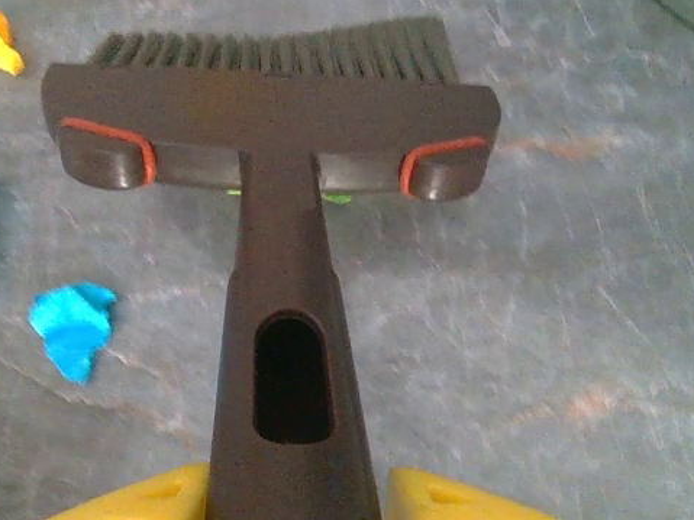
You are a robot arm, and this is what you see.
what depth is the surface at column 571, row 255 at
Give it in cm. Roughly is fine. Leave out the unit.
22
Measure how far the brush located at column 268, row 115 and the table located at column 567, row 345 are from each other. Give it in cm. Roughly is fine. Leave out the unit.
14
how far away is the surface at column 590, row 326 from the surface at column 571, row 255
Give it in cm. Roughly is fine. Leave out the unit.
3
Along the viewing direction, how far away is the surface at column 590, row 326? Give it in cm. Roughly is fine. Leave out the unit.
22
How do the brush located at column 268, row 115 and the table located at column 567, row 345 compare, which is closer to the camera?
brush
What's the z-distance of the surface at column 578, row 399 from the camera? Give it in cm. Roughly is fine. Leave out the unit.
21
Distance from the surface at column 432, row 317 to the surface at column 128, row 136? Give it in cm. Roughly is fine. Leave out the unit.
13
